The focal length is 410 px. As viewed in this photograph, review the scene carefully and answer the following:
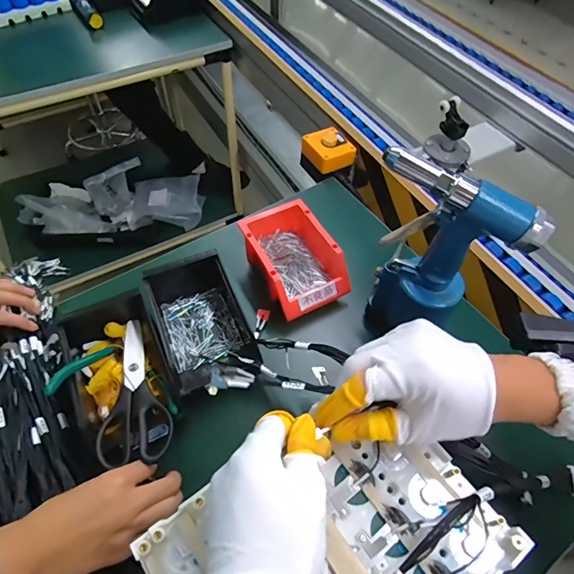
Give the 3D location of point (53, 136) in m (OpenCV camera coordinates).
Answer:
(-1.197, -0.772, 2.077)

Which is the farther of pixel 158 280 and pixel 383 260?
pixel 383 260

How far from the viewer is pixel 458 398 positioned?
0.285 meters

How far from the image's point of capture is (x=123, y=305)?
0.558 m

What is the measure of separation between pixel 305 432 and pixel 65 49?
4.188 ft

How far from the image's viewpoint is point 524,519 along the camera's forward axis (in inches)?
17.28

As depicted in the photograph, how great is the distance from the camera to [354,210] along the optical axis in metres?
0.753

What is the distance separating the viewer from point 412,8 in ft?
4.263

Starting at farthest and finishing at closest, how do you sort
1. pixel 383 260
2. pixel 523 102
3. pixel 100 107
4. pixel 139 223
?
pixel 100 107
pixel 139 223
pixel 523 102
pixel 383 260

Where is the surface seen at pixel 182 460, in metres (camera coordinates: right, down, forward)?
(-0.118, 0.195, 0.457)

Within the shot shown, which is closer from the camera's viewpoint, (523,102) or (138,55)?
(523,102)

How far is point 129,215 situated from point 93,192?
165 millimetres

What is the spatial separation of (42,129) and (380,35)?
1700 millimetres

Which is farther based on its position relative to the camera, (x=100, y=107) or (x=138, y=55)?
(x=100, y=107)

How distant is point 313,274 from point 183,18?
3.337 ft

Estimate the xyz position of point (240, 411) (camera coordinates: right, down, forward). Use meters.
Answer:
(-0.057, 0.154, 0.499)

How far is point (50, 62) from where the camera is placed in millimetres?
1106

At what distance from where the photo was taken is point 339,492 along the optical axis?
0.322m

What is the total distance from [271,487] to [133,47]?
1.259 meters

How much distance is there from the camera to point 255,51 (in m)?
1.045

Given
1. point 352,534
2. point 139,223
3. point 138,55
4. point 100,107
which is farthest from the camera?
point 100,107

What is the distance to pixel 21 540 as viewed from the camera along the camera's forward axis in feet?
1.090

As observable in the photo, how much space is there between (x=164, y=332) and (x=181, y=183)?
3.919 ft
